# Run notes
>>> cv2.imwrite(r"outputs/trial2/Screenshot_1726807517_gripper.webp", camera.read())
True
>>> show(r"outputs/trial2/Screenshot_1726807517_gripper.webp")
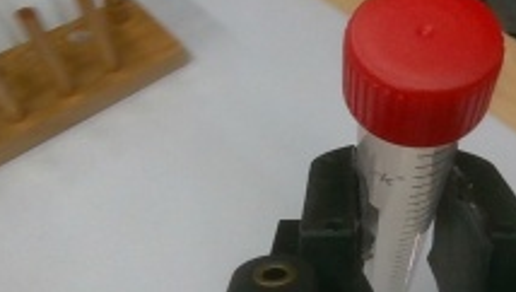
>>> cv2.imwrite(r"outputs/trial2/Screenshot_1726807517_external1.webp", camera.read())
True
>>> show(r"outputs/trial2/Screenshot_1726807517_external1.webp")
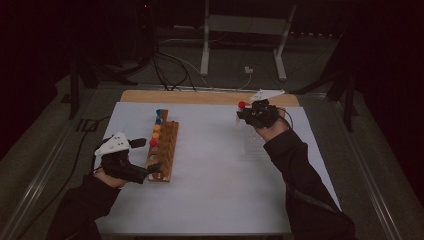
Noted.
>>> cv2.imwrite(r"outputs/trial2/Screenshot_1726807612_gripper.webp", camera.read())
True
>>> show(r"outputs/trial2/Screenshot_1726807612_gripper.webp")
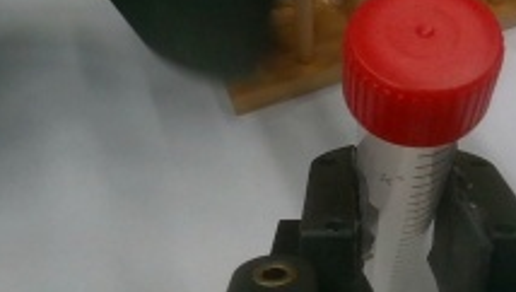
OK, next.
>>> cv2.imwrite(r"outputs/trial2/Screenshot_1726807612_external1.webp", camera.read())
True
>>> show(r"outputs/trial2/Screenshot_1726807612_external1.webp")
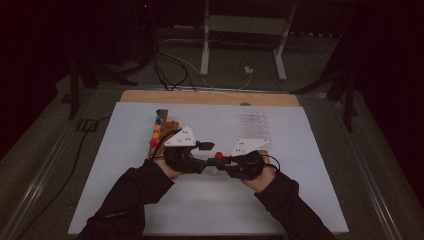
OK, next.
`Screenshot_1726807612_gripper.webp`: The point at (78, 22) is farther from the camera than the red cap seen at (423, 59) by 302mm.
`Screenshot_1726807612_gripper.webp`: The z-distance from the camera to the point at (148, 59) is 326mm.
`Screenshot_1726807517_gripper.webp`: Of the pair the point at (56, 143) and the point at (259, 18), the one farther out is the point at (259, 18).
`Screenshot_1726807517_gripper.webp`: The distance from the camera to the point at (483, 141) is 304mm.
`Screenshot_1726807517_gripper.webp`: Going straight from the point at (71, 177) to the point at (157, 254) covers 72mm.
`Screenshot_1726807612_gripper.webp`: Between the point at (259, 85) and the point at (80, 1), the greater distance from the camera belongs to the point at (80, 1).
